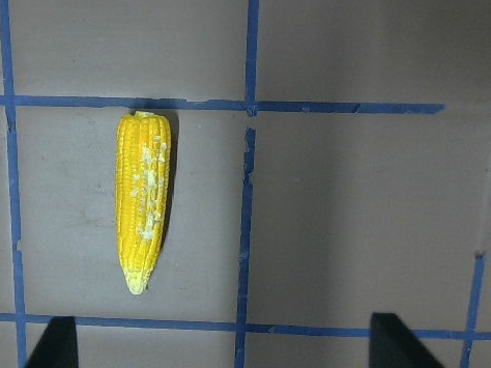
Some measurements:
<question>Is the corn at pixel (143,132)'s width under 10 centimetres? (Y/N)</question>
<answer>Y</answer>
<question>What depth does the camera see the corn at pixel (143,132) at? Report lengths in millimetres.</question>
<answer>approx. 434 millimetres</answer>
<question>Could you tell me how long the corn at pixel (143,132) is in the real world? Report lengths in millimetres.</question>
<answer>approx. 182 millimetres</answer>
